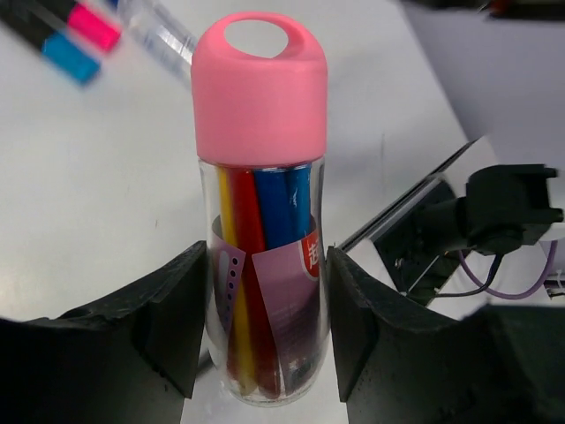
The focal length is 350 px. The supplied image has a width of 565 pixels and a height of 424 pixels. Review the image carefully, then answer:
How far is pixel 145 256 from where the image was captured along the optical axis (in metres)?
0.268

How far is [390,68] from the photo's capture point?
0.527m

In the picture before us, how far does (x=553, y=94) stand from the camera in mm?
538

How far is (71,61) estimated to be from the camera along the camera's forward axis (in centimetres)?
26.0

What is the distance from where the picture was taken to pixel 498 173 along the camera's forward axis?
1.179ft

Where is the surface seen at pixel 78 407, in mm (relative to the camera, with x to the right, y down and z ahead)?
(-36, 34, 60)

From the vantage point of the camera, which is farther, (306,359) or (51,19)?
(51,19)

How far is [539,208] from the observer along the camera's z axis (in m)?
0.328

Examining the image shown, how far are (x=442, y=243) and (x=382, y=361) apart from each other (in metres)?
0.397

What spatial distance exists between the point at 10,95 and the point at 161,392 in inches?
10.14

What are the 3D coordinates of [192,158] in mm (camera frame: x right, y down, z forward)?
(-81, -51, 310)

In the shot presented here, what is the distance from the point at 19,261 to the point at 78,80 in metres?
0.141

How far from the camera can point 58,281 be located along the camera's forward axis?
0.765 ft

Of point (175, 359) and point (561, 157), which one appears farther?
point (561, 157)

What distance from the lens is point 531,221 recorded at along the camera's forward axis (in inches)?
12.83

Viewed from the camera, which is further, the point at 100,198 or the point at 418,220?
the point at 418,220

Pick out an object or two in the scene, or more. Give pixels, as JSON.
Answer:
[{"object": "clear tube", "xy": [260, 230]}]

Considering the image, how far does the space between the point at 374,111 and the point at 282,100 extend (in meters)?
0.421
